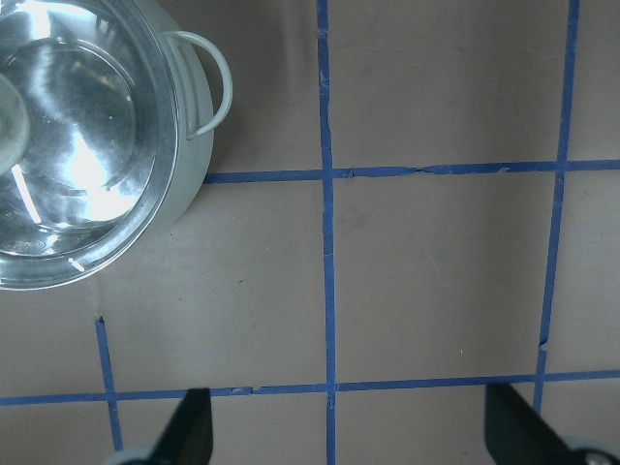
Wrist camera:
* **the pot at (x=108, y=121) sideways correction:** Left: 191 millimetres.
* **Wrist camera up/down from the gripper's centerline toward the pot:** Up.
